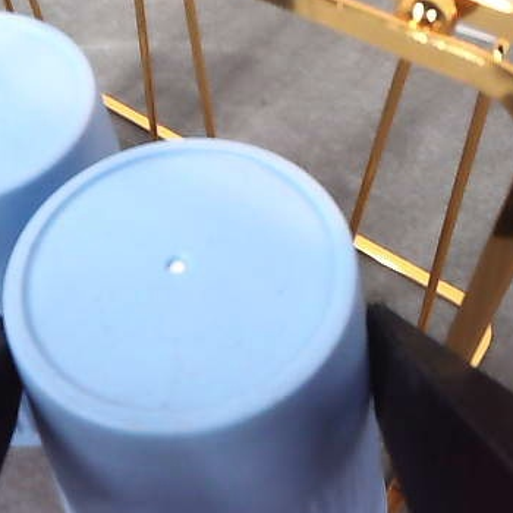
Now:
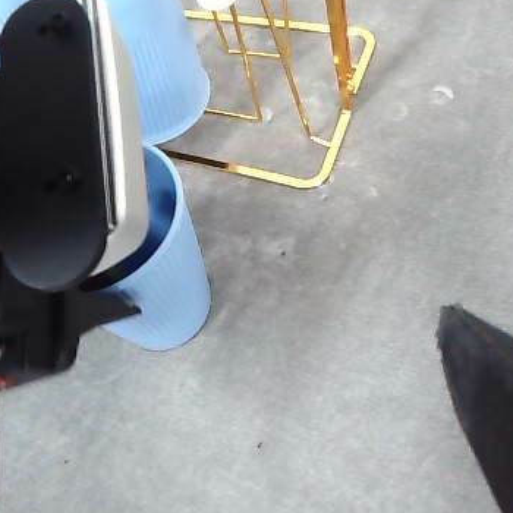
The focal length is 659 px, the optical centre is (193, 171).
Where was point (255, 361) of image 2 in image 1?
out of view
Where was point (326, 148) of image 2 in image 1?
out of view
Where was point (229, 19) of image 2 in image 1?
hidden
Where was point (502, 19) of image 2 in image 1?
out of view
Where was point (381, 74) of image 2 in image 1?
hidden
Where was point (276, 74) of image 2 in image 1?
hidden
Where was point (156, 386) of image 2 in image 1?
out of view
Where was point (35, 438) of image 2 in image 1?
out of view
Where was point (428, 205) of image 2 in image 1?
out of view
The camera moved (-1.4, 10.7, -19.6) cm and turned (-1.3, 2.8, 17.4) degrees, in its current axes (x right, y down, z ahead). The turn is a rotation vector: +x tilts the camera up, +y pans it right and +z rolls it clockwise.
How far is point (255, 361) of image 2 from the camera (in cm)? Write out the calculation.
Match in image 1: out of view, so can't triangulate
Depth: about 34.6 cm
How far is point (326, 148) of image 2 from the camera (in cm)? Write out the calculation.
Match in image 1: out of view, so can't triangulate
Depth: about 40.6 cm
